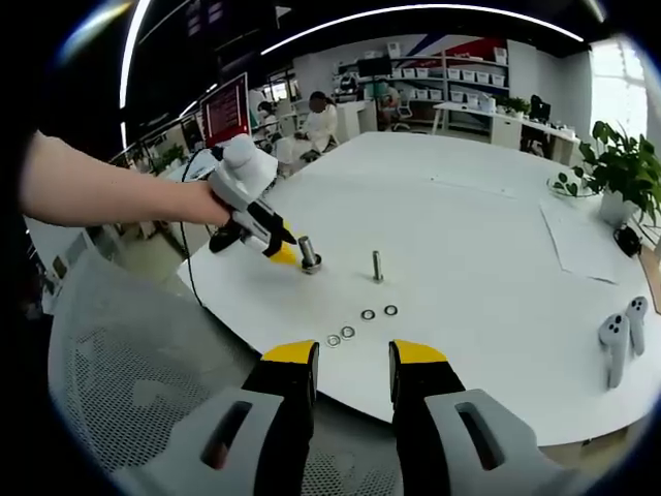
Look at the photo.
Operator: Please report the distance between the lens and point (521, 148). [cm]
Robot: 236 cm, roughly.
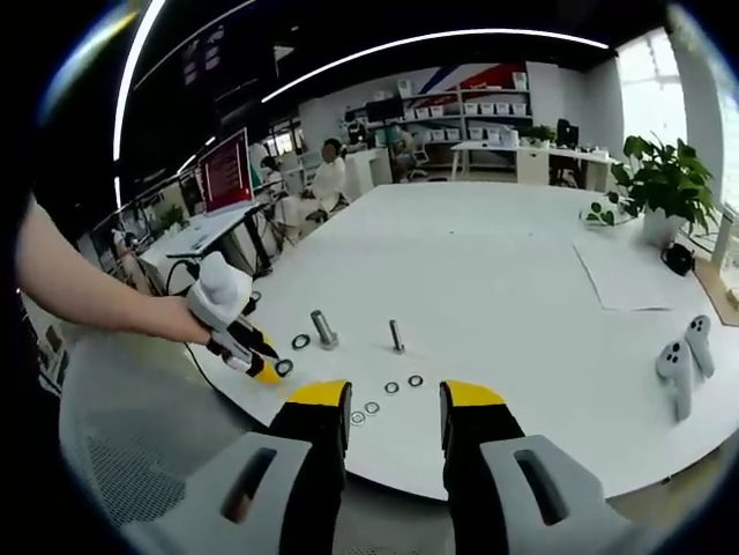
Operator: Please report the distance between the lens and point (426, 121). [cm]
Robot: 477 cm, roughly.
